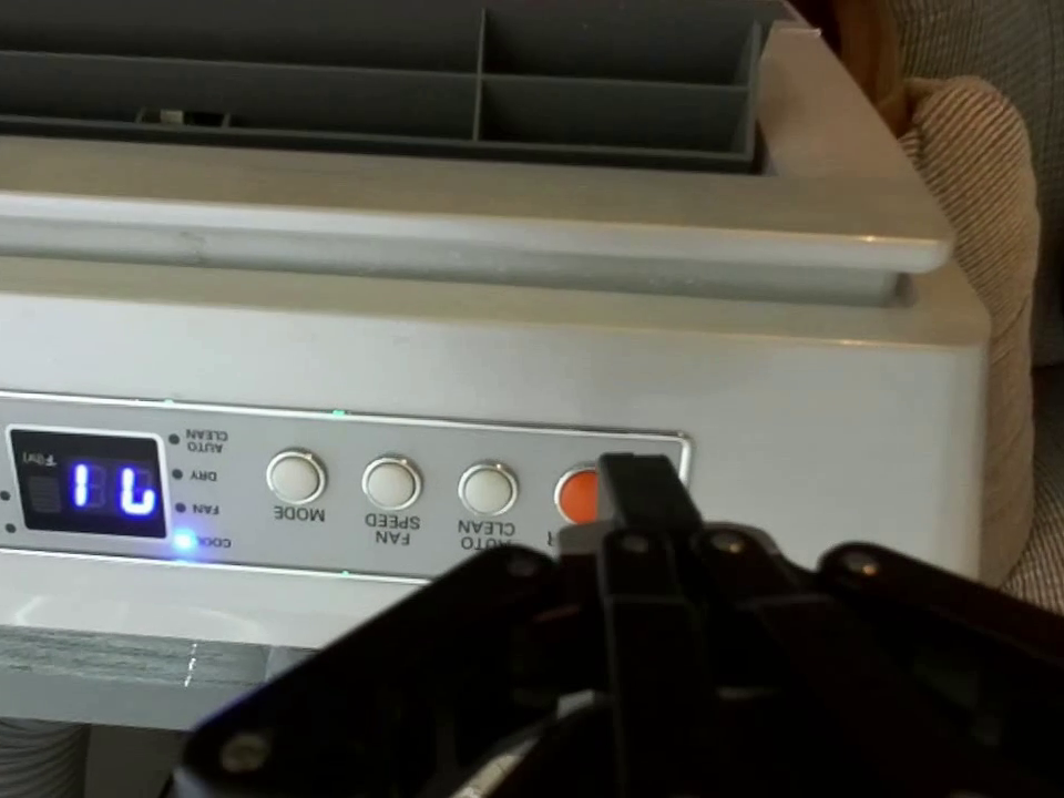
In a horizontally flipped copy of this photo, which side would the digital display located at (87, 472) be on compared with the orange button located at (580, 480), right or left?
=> right
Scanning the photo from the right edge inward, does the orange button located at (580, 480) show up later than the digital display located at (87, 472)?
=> no
